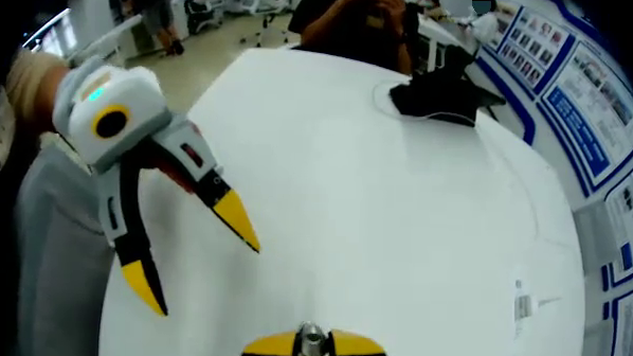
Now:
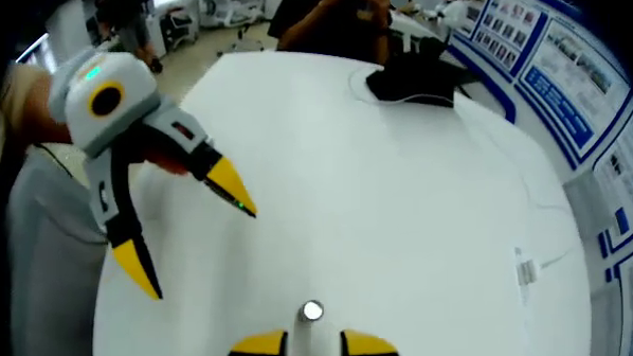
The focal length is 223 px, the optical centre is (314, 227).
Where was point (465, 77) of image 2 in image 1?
[490, 98]
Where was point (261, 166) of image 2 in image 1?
[273, 182]
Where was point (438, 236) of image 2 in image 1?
[441, 268]
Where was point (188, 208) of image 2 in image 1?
[198, 219]
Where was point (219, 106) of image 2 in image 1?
[234, 109]
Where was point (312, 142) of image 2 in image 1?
[327, 159]
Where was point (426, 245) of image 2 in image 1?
[427, 276]
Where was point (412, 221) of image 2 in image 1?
[417, 252]
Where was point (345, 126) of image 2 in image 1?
[362, 143]
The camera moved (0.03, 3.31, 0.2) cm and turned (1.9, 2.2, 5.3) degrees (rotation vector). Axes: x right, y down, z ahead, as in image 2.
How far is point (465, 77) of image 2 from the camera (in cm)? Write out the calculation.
In image 1: (490, 98)
Lens distortion: too large to triangulate
Depth ≈ 29.9 cm
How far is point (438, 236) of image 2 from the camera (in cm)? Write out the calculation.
In image 1: (441, 268)
Lens distortion: too large to triangulate
Depth ≈ 24.2 cm
